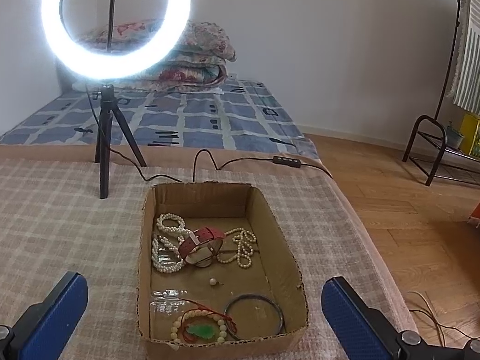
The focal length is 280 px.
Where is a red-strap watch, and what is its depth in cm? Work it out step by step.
Position in the image: (203, 244)
Edges: (188, 263), (214, 228)
Span in pixels = √((214 - 188)² + (263 - 228)²) = 44 px
Actual span ≈ 5.8 cm
Depth = focal length × actual span / span in pixels = 280 × 5.8 / 44 = 36.9 cm
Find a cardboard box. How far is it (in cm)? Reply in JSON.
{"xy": [226, 207], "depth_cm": 46.0}
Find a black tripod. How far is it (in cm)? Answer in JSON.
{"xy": [108, 103], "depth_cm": 47.9}
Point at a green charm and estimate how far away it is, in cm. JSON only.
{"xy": [205, 331], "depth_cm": 28.5}
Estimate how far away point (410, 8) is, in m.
1.207
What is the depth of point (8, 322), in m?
0.263
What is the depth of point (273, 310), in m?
0.315
